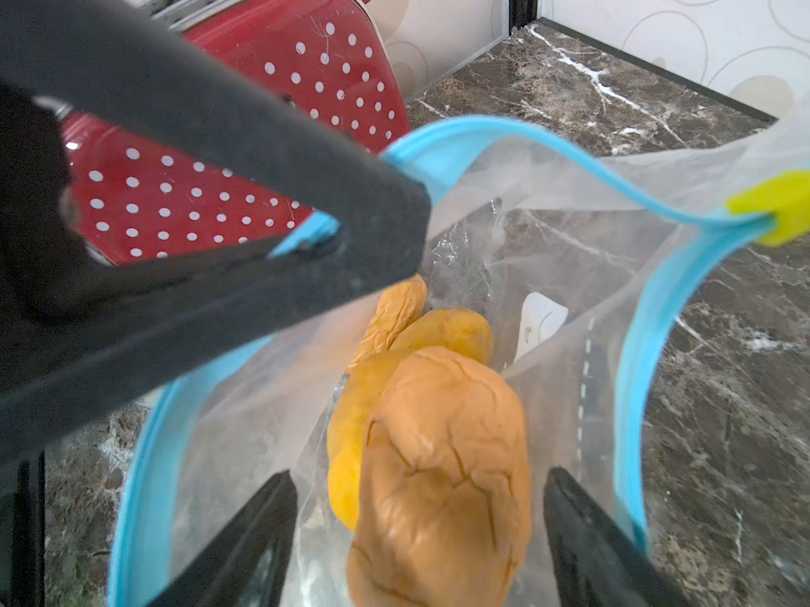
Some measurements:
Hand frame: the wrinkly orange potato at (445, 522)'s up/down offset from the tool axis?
Around 0.7 centimeters down, I think.

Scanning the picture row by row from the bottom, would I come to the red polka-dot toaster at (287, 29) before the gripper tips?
No.

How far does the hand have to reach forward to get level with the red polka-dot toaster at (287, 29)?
Approximately 20.2 centimeters.

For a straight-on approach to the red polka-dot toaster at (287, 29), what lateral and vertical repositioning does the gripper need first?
Roughly 8.4 centimeters left and 12.4 centimeters up.

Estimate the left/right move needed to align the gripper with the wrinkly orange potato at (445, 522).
Maybe 0.7 centimeters right.

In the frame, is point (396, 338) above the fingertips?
Yes.

